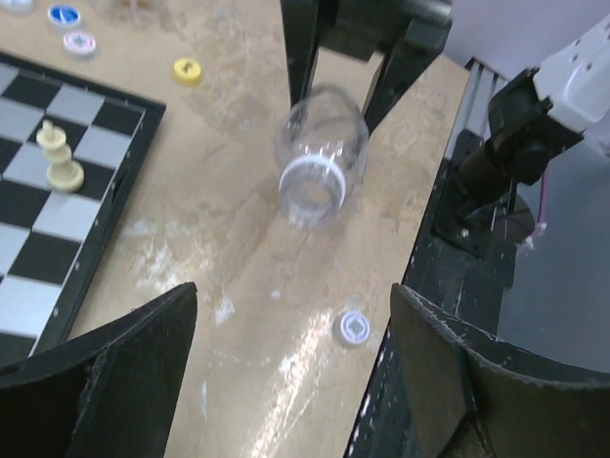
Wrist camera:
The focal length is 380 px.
Question: Can you tell how far the point at (490, 342) is from the camera (cm)?
Answer: Approx. 8.9 centimetres

Question: What's the distance between the point at (370, 436) and the point at (490, 342) (cm)?
Answer: Approx. 26.1 centimetres

Question: Please tell me whether the point at (208, 215) or the point at (370, 436) is farther from the camera.
Answer: The point at (208, 215)

Question: Is the point at (161, 276) nearer to the camera than the point at (595, 443), or the other way round?
Answer: The point at (595, 443)

Question: Of the point at (205, 436) and the point at (548, 141), which one is farther from the camera?
Answer: The point at (548, 141)

